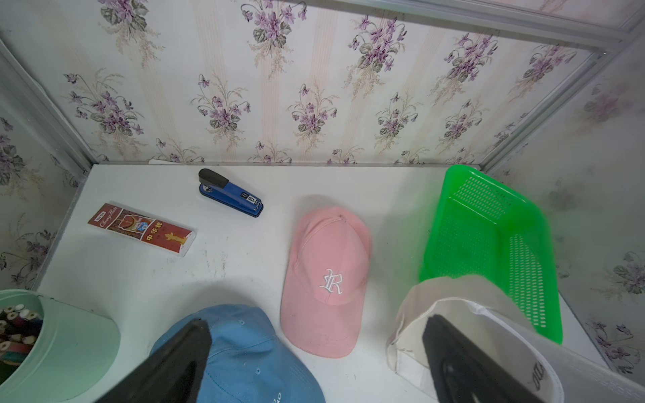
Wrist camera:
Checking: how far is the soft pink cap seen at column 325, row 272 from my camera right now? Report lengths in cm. Approx. 40.3 cm
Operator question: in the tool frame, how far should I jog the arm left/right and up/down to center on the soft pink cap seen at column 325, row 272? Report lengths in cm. Right 1.2 cm; down 20.3 cm
